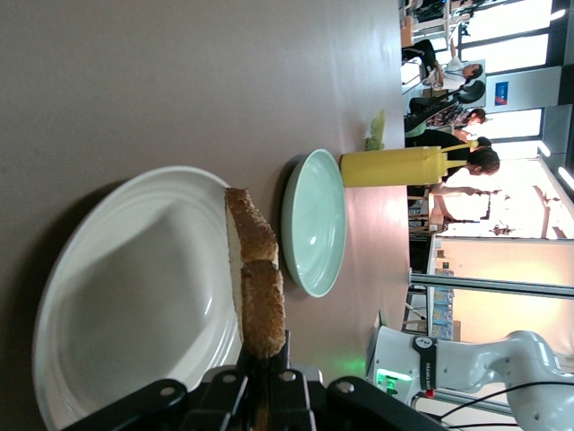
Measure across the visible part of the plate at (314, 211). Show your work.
True span ≈ 19.5 cm
Edges: (310, 154), (316, 296)
Span in the image = sqrt((316 - 310)^2 + (296 - 154)^2) = 142 px
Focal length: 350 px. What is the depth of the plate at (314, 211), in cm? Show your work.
Distance = focal length * true span / span in the image = 350 * 19.5 / 142 = 48.1 cm
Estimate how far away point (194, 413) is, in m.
0.093
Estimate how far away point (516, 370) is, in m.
0.775
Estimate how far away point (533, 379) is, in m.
0.741
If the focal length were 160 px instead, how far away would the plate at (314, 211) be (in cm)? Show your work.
Distance = focal length * true span / span in the image = 160 * 19.5 / 142 = 22.0 cm
